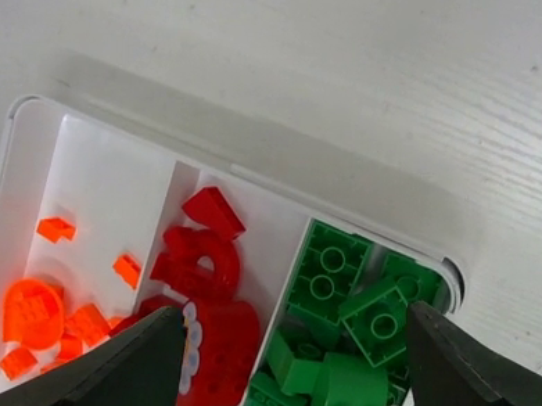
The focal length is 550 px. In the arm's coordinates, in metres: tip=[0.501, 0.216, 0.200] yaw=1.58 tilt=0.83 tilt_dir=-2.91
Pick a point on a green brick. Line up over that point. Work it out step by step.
Green brick: pixel (373, 313)
Spot straight below the gripper: (366, 264)
Offset right in the picture ≈ 0.005 m
Offset up in the picture ≈ -0.023 m
Picture right, in the arm's axes = (cos(yaw), sin(yaw)) = (cos(1.58), sin(1.58)) = (-0.009, 1.000)
Picture up, in the arm's axes = (-sin(yaw), cos(yaw)) = (-1.000, -0.009)
Move = offset right · picture right + offset up · picture up = 0.005 · (-0.009, 1.000) + (-0.023) · (-1.000, -0.009) = (0.023, 0.005) m
New position = tip + move = (0.501, 0.216) + (0.023, 0.005) = (0.524, 0.221) m
Distance to move = √(0.023² + 0.005²) = 0.024 m
Already lined up (within 0.02 m)? 0.024 ≥ 0.02, so no
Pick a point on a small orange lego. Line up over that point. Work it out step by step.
Small orange lego: pixel (53, 227)
Spot straight below the gripper: (366, 264)
Offset right in the picture ≈ -0.198 m
Offset up in the picture ≈ 0.018 m
Picture right, in the arm's axes = (cos(yaw), sin(yaw)) = (cos(1.58), sin(1.58)) = (-0.009, 1.000)
Picture up, in the arm's axes = (-sin(yaw), cos(yaw)) = (-1.000, -0.009)
Move = offset right · picture right + offset up · picture up = -0.198 · (-0.009, 1.000) + 0.018 · (-1.000, -0.009) = (-0.016, -0.198) m
New position = tip + move = (0.501, 0.216) + (-0.016, -0.198) = (0.485, 0.018) m
Distance to move = √((-0.016)² + (-0.198)²) = 0.199 m
Already lined up (within 0.02 m)? 0.199 ≥ 0.02, so no
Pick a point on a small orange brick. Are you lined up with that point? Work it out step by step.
Small orange brick: pixel (20, 359)
Spot straight below the gripper: (366, 264)
Offset right in the picture ≈ -0.238 m
Offset up in the picture ≈ -0.071 m
Picture right, in the arm's axes = (cos(yaw), sin(yaw)) = (cos(1.58), sin(1.58)) = (-0.009, 1.000)
Picture up, in the arm's axes = (-sin(yaw), cos(yaw)) = (-1.000, -0.009)
Move = offset right · picture right + offset up · picture up = -0.238 · (-0.009, 1.000) + (-0.071) · (-1.000, -0.009) = (0.073, -0.237) m
New position = tip + move = (0.501, 0.216) + (0.073, -0.237) = (0.574, -0.021) m
Distance to move = √(0.073² + (-0.237)²) = 0.248 m
Lined up (within 0.02 m)? 0.248 ≥ 0.02, so no
